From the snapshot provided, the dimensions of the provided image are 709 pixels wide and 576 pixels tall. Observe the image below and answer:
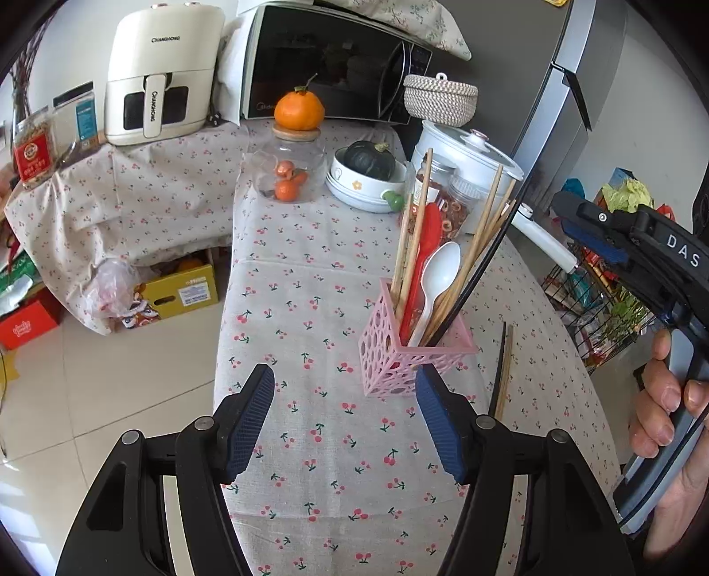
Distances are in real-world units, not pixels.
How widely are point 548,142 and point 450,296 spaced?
27.40 inches

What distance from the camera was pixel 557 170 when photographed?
777 mm

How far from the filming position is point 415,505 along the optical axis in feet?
0.651

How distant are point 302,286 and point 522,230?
1.507ft

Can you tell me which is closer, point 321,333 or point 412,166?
point 321,333

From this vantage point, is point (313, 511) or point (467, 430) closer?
point (467, 430)

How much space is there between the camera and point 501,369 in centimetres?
33.0

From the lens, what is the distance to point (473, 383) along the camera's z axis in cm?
30.7

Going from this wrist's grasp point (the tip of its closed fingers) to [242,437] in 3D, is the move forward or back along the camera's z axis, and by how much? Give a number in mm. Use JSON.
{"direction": "back", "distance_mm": 55}

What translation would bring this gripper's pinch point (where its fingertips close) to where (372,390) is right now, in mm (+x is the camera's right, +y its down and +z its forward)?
(26, 56, 127)

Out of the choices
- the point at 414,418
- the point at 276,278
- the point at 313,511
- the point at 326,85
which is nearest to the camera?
the point at 313,511

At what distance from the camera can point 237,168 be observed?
1.694ft

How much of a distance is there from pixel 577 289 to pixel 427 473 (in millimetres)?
599

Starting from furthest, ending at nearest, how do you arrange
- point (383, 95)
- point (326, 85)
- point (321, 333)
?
point (383, 95), point (326, 85), point (321, 333)

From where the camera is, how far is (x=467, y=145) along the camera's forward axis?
1.399 feet

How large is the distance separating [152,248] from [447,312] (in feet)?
1.807

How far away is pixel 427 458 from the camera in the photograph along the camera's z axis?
23.5 cm

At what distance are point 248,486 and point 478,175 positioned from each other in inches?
21.71

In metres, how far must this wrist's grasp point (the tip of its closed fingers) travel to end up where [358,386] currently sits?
0.156

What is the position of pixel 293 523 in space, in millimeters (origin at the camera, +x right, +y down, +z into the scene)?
(-45, 190, 169)

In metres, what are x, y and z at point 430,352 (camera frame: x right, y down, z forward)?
(0.066, 0.042, 0.204)

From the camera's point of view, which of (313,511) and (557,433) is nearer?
(557,433)

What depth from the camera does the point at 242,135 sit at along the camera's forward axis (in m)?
0.462

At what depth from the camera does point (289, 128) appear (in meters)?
0.374

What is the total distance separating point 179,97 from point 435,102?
50.6cm

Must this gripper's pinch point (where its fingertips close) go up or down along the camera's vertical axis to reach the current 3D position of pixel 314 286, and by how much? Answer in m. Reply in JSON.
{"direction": "up", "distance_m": 0.050}

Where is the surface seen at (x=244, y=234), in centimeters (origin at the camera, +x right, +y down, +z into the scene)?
(-15.6, -10.0, 39.0)
